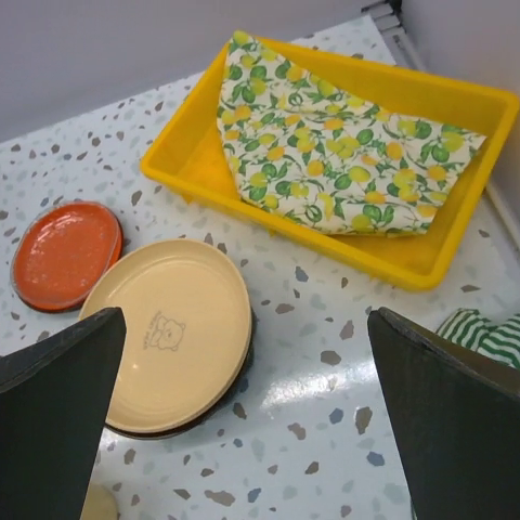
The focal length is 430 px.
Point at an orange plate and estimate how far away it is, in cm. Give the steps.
Pixel: (72, 244)
Opposite edges: (25, 303), (103, 206)
Apparent span = √((103 - 25)² + (303 - 206)²) = 124 px
True span ≈ 15.4 cm
Depth = focal length · true span / apparent span = 430 · 15.4 / 124 = 53.4 cm
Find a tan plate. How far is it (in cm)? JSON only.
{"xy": [178, 289], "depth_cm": 46.2}
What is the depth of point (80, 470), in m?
0.113
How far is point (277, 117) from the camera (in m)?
0.543
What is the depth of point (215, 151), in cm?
58.3
